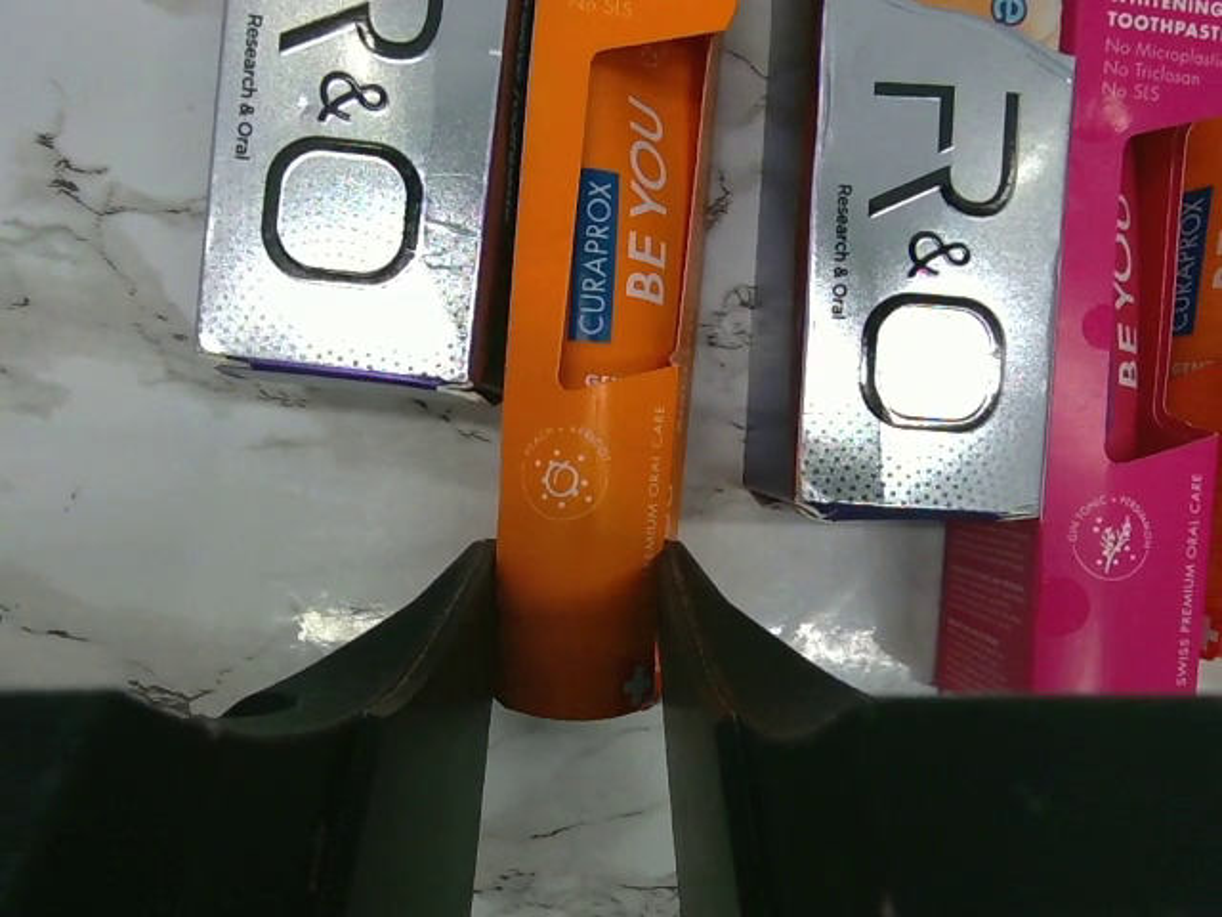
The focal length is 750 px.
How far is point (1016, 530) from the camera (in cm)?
14.7
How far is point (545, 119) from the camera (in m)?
0.125
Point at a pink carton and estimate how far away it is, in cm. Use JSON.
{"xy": [1079, 600], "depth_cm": 14.0}
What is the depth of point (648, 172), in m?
0.130
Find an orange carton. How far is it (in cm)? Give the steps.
Position in the image: (621, 67)
Edges: (508, 345), (690, 364)
Size in pixels = √((690 - 508)² + (364 - 345)²) = 183 px
Real size ≈ 3.4 cm
Depth = focal length × real size / size in pixels = 750 × 3.4 / 183 = 13.9 cm
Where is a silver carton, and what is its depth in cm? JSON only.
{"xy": [902, 405], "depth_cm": 13.1}
